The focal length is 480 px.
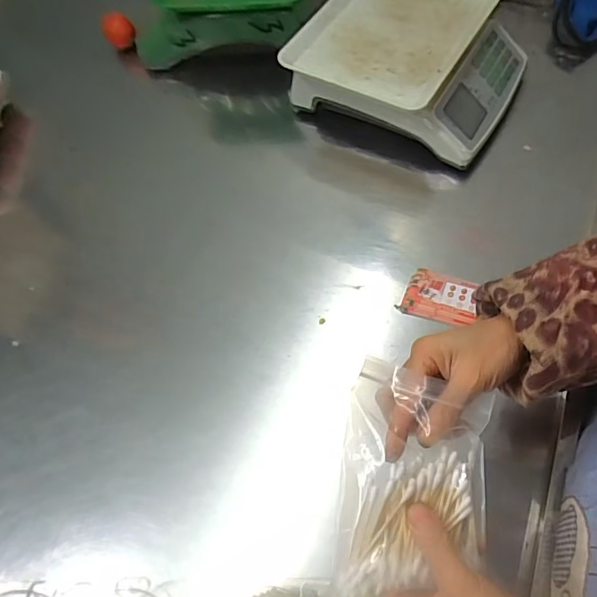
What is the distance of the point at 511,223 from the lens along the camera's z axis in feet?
1.95

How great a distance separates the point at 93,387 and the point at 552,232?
0.58 meters

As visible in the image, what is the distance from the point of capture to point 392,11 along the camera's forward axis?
705 mm

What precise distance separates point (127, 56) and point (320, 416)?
661 mm

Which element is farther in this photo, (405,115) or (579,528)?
(405,115)

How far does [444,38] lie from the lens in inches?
25.92

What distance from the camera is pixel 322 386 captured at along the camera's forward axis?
20.57 inches

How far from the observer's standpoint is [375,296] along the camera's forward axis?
56.9 centimetres

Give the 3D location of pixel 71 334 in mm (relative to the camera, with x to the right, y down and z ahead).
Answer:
(-246, 46, 604)

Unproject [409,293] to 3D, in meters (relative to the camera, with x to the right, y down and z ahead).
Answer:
(0.136, -0.005, 0.552)

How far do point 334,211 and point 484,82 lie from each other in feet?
0.90

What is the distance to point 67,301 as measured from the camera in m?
0.63

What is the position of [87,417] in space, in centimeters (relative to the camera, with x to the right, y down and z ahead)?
(-21.4, 13.0, 55.3)

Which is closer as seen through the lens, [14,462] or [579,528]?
[579,528]

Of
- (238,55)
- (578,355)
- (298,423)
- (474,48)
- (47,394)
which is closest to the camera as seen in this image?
(578,355)

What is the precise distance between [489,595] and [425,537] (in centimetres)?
4.8

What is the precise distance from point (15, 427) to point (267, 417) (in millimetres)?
264

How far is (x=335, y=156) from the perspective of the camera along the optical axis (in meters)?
0.71

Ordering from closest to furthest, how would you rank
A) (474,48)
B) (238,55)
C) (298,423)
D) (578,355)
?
(578,355), (298,423), (474,48), (238,55)

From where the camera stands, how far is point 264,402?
530mm

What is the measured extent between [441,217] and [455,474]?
15.89 inches

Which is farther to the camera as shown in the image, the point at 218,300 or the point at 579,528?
the point at 218,300

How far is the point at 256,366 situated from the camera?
55.3 cm
